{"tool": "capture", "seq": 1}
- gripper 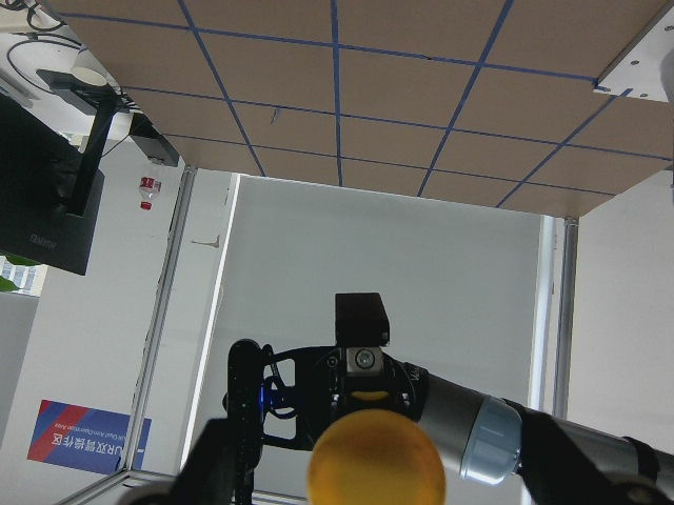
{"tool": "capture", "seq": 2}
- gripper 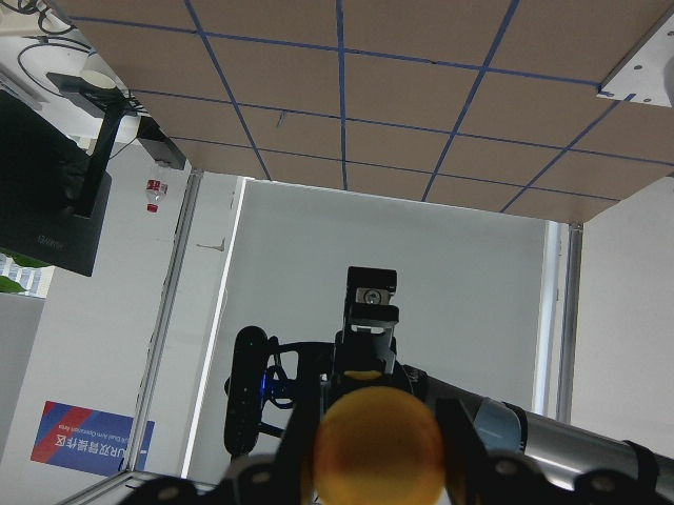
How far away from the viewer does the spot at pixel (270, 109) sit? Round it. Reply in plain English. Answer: The spot at pixel (270, 109) is at a depth of 97 cm.
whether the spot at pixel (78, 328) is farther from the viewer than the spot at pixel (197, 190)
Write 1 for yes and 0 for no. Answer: 1
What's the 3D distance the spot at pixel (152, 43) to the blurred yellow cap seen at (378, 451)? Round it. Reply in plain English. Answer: The estimated distance from the blurred yellow cap seen at (378, 451) to the spot at pixel (152, 43) is 86 cm.
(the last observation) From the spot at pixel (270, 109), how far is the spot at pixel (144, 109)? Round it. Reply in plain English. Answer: The real-world distance between the spot at pixel (270, 109) and the spot at pixel (144, 109) is approximately 32 cm.
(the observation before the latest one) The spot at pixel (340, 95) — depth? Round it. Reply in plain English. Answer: The spot at pixel (340, 95) lies at roughly 96 cm from the camera.
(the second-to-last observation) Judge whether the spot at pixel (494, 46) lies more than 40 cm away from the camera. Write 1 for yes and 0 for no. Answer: 1
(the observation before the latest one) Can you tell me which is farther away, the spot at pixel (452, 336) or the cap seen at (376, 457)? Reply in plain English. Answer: For the spot at pixel (452, 336) versus the cap seen at (376, 457), the deeper object is the spot at pixel (452, 336).
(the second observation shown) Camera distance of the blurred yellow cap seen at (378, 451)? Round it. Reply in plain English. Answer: The photo places the blurred yellow cap seen at (378, 451) at a depth of 14 cm.
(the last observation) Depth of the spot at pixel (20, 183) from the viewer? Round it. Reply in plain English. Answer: The depth of the spot at pixel (20, 183) is 105 cm.
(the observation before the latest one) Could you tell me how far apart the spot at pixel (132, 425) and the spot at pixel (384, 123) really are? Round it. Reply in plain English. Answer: In the real scene, the spot at pixel (132, 425) and the spot at pixel (384, 123) are separated by 104 cm, point to point.
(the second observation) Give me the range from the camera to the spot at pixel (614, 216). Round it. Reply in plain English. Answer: Measured from the camera, the spot at pixel (614, 216) is 163 cm away.
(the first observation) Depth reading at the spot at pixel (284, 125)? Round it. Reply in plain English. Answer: The spot at pixel (284, 125) has a depth from the camera of 113 cm.
